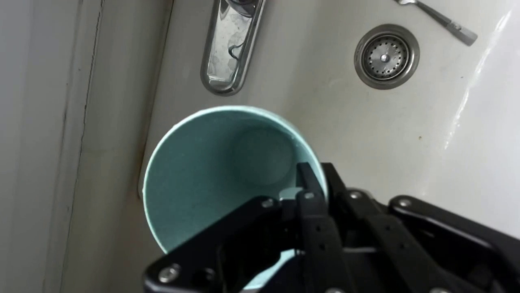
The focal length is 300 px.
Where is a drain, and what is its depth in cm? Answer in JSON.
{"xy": [387, 50], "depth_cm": 54.8}
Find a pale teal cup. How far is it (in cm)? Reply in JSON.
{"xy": [226, 156], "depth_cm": 24.1}
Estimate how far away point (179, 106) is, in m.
0.396
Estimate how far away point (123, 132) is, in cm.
36.5
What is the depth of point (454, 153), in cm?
56.0
